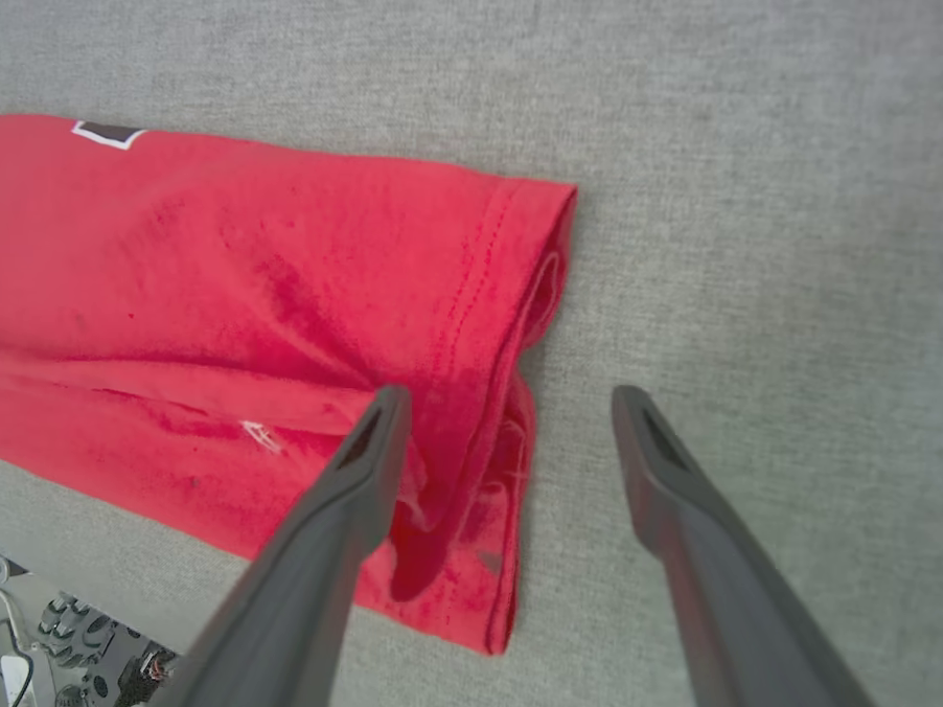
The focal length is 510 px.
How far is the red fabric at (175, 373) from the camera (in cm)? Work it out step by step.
True size: about 14.3 cm
Edge pixels: (153, 518), (211, 137)
Size in the image = sqrt((211 - 153)^2 + (518 - 137)^2) = 385 px
Distance from the camera = focal length * true size / size in the image = 510 * 14.3 / 385 = 18.9 cm
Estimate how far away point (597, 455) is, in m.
0.138
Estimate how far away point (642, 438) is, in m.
0.090
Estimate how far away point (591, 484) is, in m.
0.140
